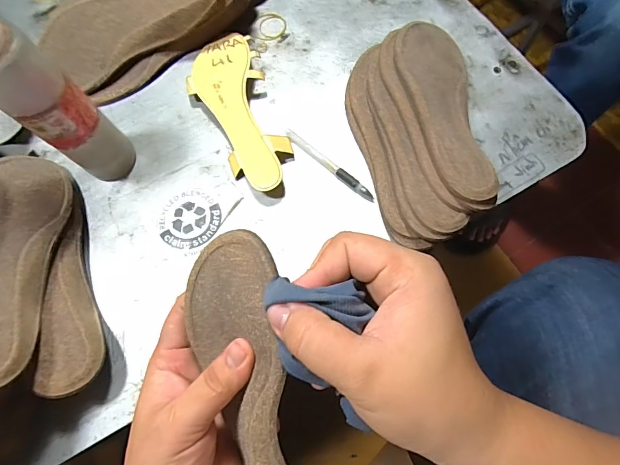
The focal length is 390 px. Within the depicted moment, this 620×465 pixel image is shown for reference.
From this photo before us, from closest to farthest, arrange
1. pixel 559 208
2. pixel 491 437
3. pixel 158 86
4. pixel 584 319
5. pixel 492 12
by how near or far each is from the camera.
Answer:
pixel 491 437 → pixel 584 319 → pixel 158 86 → pixel 559 208 → pixel 492 12

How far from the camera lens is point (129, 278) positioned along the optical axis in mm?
424

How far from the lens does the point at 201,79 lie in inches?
18.77

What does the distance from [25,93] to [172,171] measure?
0.524 ft

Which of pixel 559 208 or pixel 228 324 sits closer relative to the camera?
pixel 228 324

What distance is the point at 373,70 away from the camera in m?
0.45

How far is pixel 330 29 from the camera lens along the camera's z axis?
1.677 feet

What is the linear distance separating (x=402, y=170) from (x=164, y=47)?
0.34 metres

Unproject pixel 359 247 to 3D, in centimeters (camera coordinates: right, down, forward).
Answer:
(2.8, 0.9, 21.8)

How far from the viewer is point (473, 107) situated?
17.74 inches

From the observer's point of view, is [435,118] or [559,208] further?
[559,208]

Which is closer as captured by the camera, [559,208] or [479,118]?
[479,118]

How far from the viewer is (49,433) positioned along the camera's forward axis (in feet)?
1.24

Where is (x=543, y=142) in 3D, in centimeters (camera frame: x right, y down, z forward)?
(26.9, -10.3, 43.0)

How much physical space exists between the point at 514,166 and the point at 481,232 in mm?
449

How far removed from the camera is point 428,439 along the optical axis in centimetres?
19.1

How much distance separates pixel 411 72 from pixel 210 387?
1.213 feet

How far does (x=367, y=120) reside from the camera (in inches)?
17.20

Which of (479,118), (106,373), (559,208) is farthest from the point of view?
(559,208)

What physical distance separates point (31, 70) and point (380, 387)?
1.161ft

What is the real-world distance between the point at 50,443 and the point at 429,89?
1.695 ft

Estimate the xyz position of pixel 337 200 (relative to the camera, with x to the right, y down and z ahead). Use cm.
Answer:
(3.1, -3.6, 42.9)

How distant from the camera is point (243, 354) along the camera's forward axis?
0.801ft
